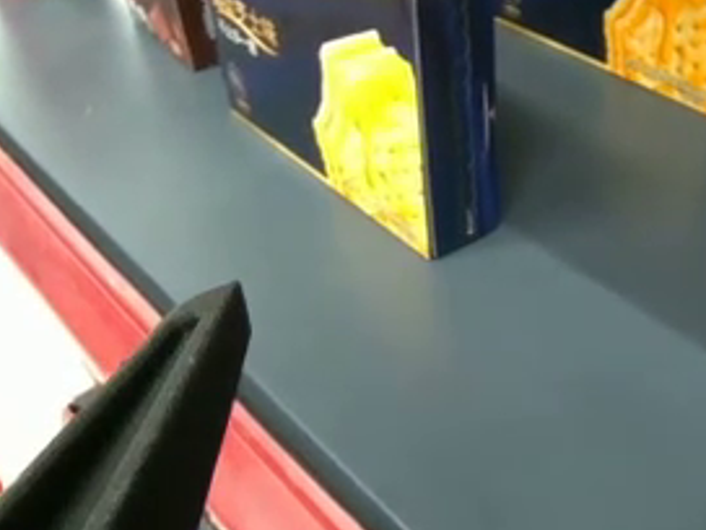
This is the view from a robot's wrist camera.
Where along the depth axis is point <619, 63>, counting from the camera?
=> Roughly 40.5 cm.
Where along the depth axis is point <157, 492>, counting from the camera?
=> Roughly 9.5 cm.
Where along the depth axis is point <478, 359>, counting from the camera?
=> Roughly 28.0 cm.
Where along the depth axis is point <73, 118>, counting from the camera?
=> Roughly 43.0 cm.
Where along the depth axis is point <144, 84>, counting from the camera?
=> Roughly 44.6 cm.
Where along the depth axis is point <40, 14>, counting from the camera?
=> Roughly 51.6 cm.
